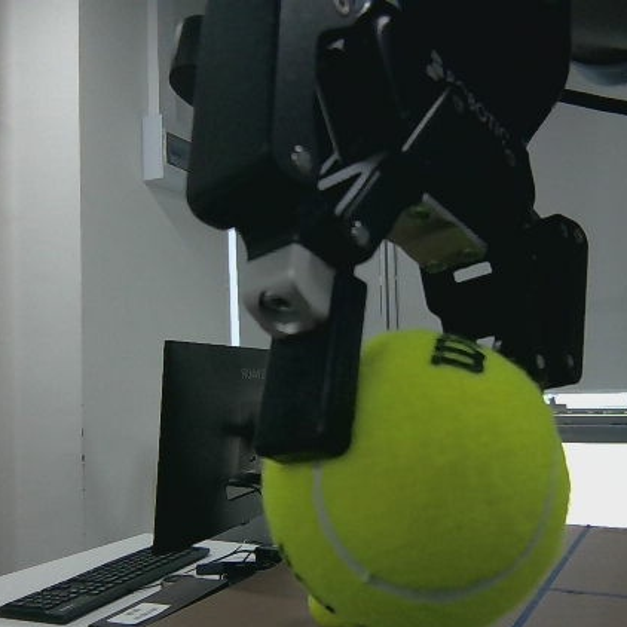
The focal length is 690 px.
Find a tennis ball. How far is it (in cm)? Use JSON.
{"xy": [425, 531], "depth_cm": 13.1}
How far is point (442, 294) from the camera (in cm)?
21.4
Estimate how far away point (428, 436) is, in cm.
13.4
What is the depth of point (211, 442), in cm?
113.1
